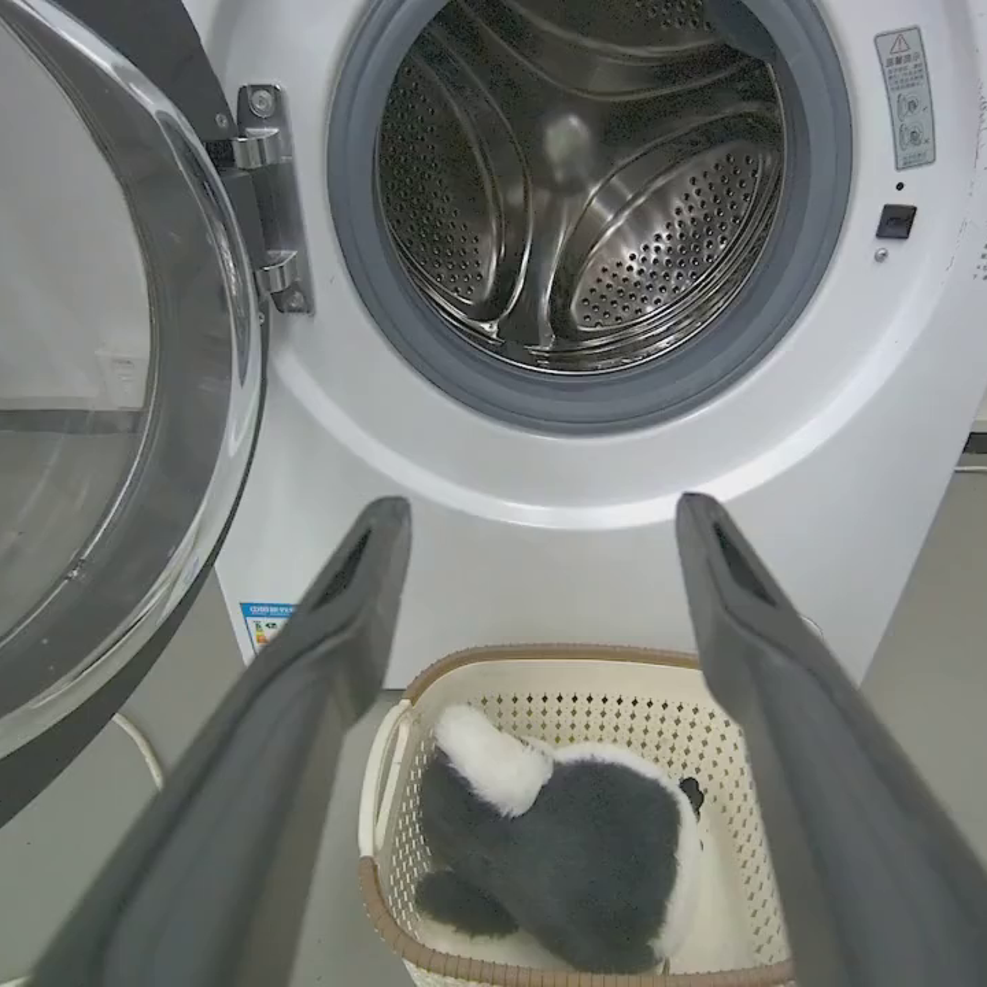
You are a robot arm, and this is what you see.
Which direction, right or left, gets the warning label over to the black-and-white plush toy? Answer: left
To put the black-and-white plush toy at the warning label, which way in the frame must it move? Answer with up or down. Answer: up
